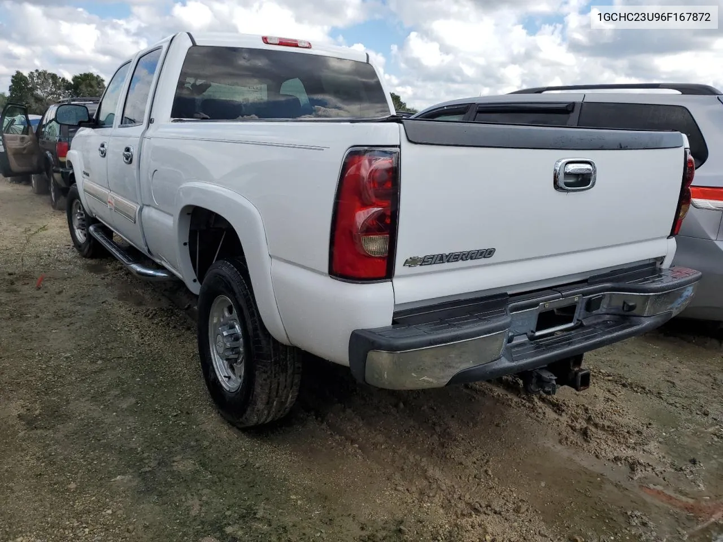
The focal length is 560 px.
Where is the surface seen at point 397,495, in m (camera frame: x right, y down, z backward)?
(0.16, 1.01, -2.50)

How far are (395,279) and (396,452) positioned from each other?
3.86ft

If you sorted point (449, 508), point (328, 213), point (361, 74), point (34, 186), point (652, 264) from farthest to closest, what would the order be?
point (34, 186) → point (361, 74) → point (652, 264) → point (449, 508) → point (328, 213)

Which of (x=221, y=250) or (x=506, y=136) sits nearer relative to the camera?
(x=506, y=136)

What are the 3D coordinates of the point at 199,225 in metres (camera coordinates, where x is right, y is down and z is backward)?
(-0.95, -0.27, -3.26)

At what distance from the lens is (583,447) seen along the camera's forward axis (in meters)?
2.93

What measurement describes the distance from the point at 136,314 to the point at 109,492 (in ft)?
7.83

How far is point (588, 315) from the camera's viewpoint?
2646 millimetres

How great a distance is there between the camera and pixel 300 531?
7.45ft

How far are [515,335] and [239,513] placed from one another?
139 cm

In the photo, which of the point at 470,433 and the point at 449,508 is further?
the point at 470,433

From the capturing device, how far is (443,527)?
7.58 feet

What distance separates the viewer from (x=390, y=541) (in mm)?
2234

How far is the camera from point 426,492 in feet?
8.27

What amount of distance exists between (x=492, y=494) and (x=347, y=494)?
2.17ft

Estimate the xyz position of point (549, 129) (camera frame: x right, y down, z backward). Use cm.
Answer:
(76, -57, -225)

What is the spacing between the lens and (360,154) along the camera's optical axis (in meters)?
1.93

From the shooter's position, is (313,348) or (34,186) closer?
(313,348)

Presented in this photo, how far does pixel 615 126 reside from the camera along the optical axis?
14.5 feet

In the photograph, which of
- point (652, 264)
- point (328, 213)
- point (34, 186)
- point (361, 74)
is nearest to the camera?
point (328, 213)

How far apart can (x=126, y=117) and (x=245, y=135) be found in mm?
2303

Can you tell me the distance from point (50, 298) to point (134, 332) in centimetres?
129

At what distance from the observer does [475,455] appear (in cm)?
282
